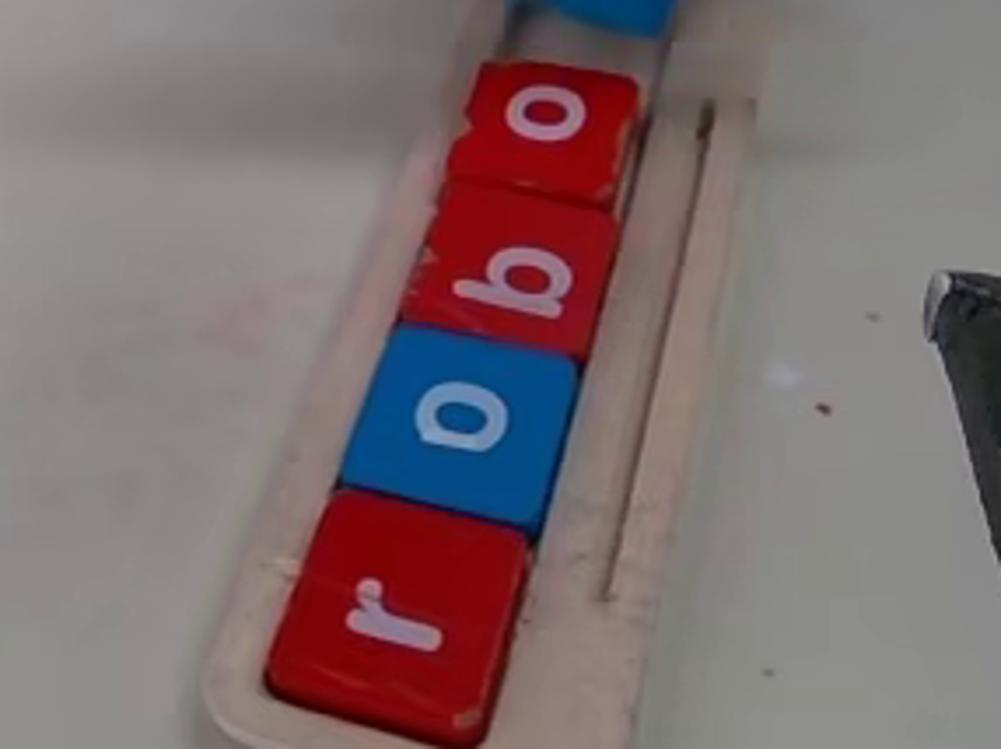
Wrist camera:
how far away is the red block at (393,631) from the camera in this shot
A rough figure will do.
Approximately 8 in

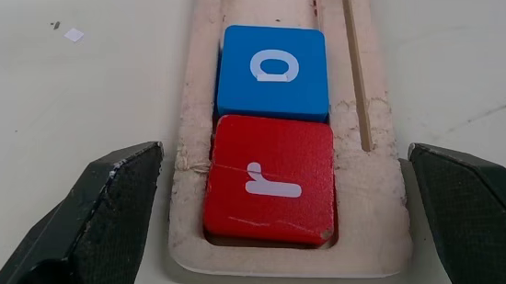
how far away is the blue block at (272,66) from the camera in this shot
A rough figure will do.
Approximately 4 in

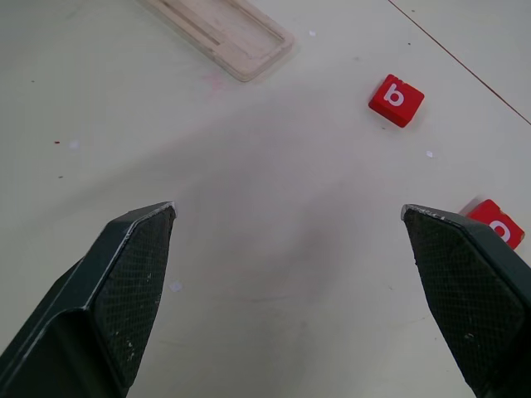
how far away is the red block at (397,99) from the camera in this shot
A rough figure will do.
Approximately 9 in

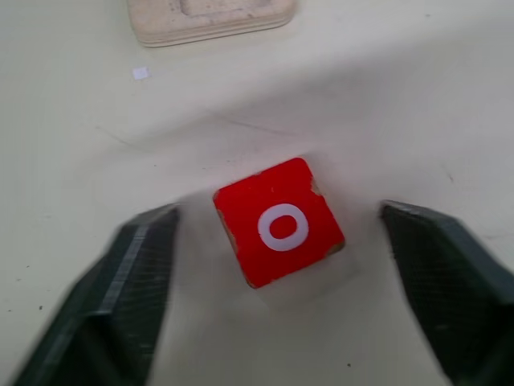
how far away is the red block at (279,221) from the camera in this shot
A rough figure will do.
Approximately 4 in

